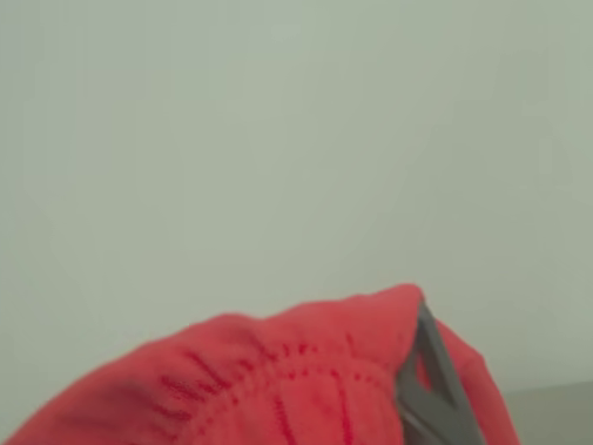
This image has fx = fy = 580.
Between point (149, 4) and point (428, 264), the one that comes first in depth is point (149, 4).
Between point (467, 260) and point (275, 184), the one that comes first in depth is point (275, 184).
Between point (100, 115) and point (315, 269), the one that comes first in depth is point (100, 115).
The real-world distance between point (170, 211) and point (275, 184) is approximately fourteen centimetres.
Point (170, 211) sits seventy-seven centimetres from the camera.
